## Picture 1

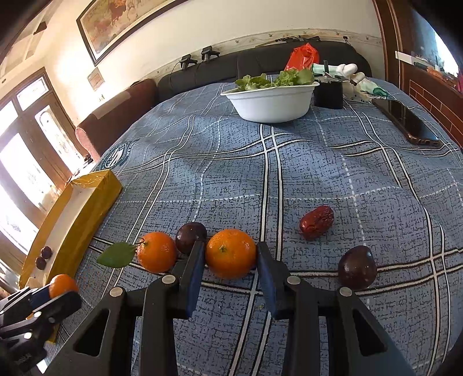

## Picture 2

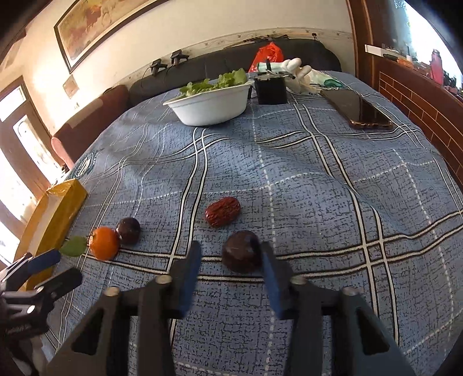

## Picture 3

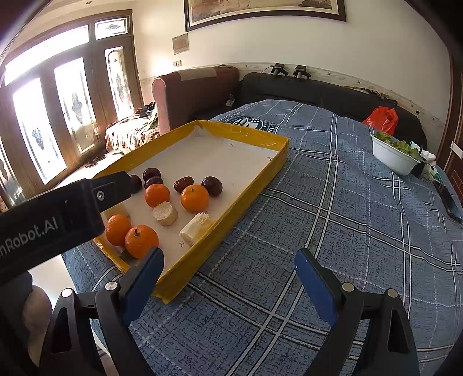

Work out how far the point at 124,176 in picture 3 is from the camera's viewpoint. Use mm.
Approx. 100 millimeters

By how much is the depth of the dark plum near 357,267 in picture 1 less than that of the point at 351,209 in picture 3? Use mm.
133 millimeters

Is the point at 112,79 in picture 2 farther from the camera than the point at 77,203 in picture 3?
Yes

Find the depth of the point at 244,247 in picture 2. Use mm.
Approx. 111 millimeters

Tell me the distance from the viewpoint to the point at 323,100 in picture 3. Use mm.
Approx. 1137 millimeters

